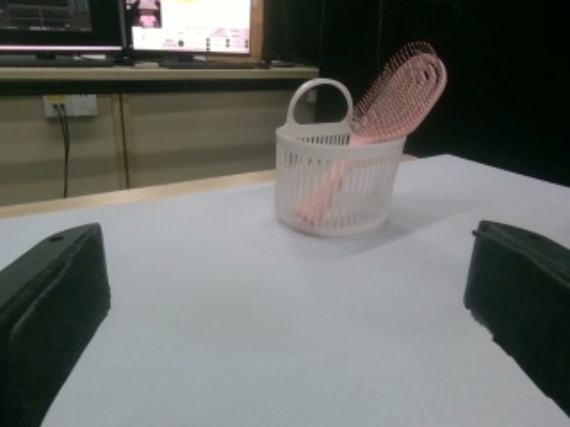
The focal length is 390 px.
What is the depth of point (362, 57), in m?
1.441
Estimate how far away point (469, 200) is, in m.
0.488
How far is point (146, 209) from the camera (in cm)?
41.9
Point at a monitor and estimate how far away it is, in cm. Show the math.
Position in the image: (182, 29)
Endpoints: (125, 29), (250, 29)
Apparent size = 250 − 125 = 125 px
Physical size ≈ 58.7 cm
Depth = focal length × physical size / apparent size = 390 × 58.7 / 125 = 183.1 cm
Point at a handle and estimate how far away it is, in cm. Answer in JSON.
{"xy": [317, 82], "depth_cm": 39.7}
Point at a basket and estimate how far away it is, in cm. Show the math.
Position in the image: (335, 175)
Endpoints: (276, 146), (394, 174)
Apparent size = √((394 − 276)² + (174 − 146)²) = 121 px
Physical size ≈ 11.7 cm
Depth = focal length × physical size / apparent size = 390 × 11.7 / 121 = 37.7 cm
